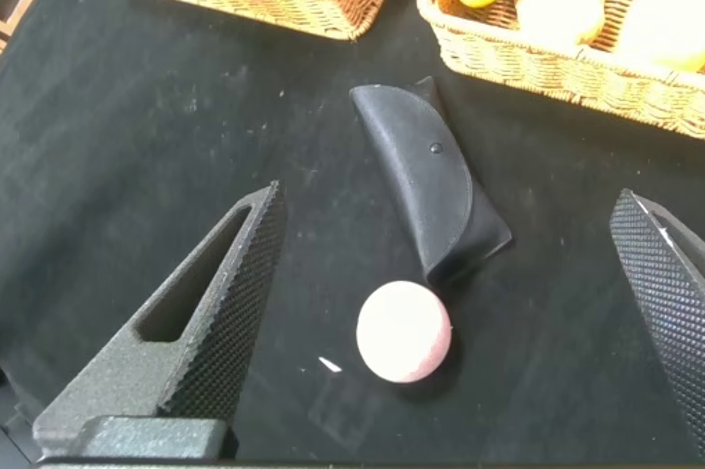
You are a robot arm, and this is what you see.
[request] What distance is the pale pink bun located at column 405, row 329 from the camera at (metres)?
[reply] 0.302 m
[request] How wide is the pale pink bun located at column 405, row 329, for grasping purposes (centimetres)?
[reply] 6.5 cm
